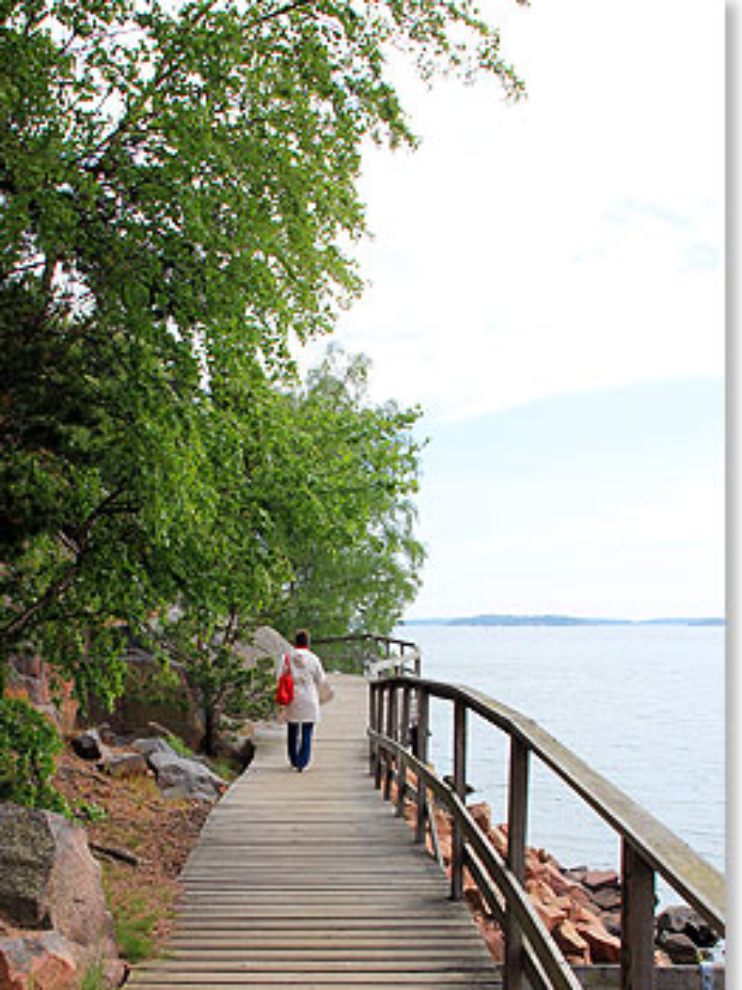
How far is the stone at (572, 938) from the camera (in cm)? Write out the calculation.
Endpoints: (557, 922), (587, 963)
Real size ≈ 38.8 cm
Apparent size = √((587 - 557)² + (963 - 922)²) = 51 px
Focal length ≈ 1110 px
Distance = focal length × real size / apparent size = 1110 × 38.8 / 51 = 844.5 cm
